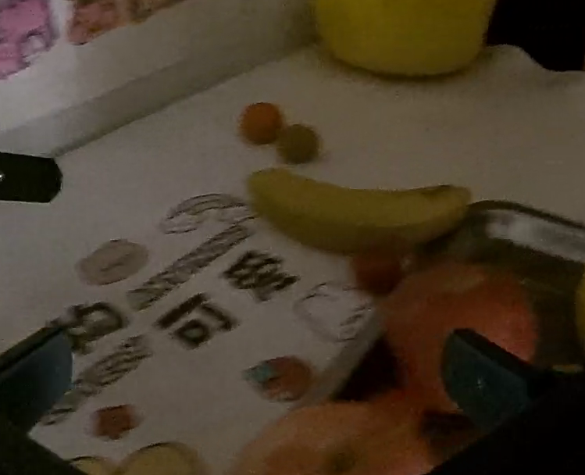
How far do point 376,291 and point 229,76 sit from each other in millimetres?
310

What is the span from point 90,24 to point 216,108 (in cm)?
13.4

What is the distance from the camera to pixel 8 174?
20.3 cm

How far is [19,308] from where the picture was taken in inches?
11.46

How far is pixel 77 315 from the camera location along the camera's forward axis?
290mm

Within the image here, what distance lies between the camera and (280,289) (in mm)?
310

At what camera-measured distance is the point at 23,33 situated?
1.157 ft

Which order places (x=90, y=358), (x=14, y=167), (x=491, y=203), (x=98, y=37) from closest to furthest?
(x=14, y=167), (x=90, y=358), (x=491, y=203), (x=98, y=37)

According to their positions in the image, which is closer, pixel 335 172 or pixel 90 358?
pixel 90 358

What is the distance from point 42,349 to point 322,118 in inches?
15.01

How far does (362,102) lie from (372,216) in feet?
0.666

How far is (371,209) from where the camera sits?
0.316 m

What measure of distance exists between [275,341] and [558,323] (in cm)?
14.8

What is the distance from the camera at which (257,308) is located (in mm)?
297

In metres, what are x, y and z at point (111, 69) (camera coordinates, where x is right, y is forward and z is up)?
(-0.140, 0.421, 0.130)

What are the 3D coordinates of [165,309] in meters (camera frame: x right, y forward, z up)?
(-0.066, 0.296, -0.038)

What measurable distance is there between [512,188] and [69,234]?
0.298 m

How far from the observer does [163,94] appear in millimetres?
484

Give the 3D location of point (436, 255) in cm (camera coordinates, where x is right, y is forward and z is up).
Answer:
(8.1, 32.1, -1.1)

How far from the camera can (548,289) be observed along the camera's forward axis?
302 mm

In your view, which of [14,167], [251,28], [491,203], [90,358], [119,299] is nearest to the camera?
[14,167]

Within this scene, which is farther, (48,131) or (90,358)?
(48,131)

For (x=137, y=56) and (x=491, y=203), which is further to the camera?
(x=137, y=56)
